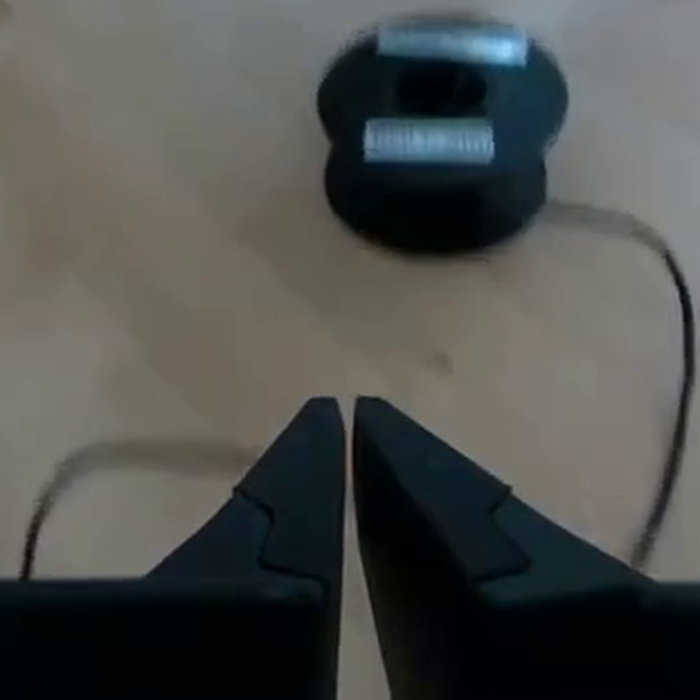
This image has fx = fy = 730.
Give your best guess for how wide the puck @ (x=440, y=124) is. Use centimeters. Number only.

6.1

